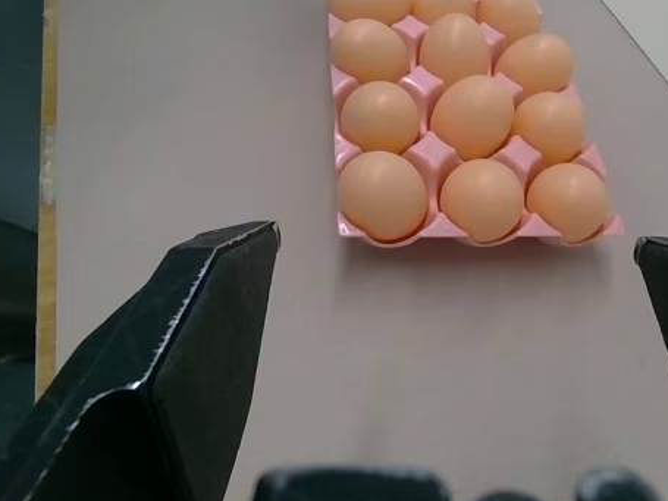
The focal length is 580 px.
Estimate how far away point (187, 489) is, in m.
0.063
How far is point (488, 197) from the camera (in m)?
0.260
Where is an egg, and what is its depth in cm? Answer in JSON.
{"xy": [380, 190], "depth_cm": 25.3}
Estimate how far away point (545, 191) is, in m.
0.277
